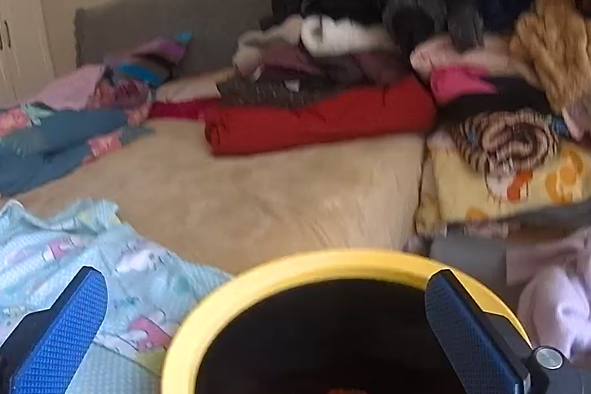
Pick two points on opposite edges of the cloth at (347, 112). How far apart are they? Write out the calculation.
Real size ≈ 52.8 cm
Endpoints: (205, 130), (433, 102)
Apparent size = √((433 - 205)² + (130 - 102)²) = 230 px
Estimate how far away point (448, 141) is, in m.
0.780
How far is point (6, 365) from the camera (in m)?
0.065
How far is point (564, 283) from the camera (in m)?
0.381
